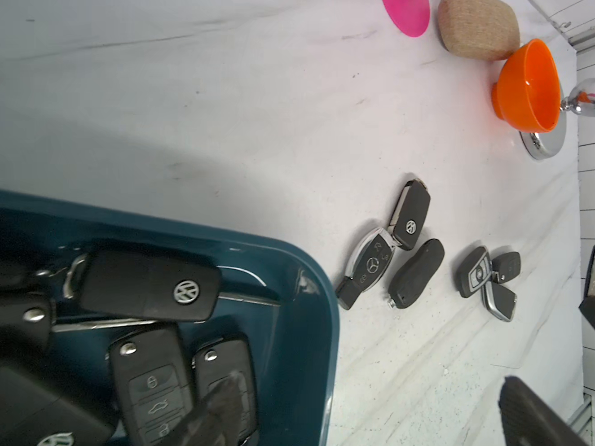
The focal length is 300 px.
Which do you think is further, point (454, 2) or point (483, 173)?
point (483, 173)

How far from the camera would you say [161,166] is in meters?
0.20

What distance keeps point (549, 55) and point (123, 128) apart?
484mm

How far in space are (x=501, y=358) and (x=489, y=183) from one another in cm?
23.1

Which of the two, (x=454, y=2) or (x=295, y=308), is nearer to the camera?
(x=295, y=308)

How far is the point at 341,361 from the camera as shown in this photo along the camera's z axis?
256 mm

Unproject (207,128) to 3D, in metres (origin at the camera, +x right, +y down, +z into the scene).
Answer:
(-0.055, -0.057, 0.212)

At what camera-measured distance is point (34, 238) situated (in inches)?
6.58

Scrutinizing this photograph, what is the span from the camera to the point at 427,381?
0.997 ft

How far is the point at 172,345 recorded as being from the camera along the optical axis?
0.18 metres

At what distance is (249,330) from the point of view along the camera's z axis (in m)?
0.22

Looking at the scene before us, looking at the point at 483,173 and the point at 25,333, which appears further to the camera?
the point at 483,173

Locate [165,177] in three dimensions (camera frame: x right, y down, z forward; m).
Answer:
(-0.075, -0.025, 0.202)

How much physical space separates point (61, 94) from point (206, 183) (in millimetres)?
76

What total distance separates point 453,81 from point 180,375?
37.3cm

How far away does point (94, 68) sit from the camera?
0.19m

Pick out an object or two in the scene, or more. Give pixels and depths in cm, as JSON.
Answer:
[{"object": "BMW fob", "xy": [474, 272], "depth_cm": 31.8}]

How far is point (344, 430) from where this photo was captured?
256 mm
